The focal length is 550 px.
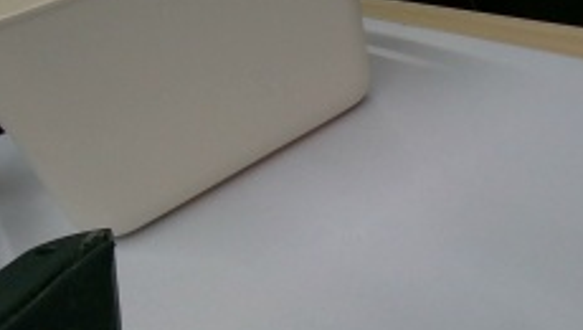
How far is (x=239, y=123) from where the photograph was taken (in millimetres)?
364

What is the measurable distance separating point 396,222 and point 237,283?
94mm

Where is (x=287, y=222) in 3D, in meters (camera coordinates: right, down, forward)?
(-0.002, 0.035, 0.332)

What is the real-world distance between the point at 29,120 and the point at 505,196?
260 millimetres

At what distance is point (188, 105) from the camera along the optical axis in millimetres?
340

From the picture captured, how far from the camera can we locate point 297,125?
0.391 m

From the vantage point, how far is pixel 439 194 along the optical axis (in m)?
0.315

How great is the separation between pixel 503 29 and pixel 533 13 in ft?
3.455

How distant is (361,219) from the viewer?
1.034 ft

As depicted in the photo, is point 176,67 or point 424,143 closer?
point 176,67

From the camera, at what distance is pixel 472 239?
278 mm

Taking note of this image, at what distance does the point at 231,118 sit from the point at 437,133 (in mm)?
137

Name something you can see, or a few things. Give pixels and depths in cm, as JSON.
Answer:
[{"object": "bin", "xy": [163, 54], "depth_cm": 31.9}]

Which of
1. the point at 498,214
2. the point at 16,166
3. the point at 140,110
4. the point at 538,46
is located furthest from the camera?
the point at 16,166

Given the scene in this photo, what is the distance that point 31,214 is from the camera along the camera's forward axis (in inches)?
16.51

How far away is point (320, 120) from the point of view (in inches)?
15.87

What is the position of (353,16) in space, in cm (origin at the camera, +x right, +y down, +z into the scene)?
(4.4, -10.2, 38.8)

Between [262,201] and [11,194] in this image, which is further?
[11,194]
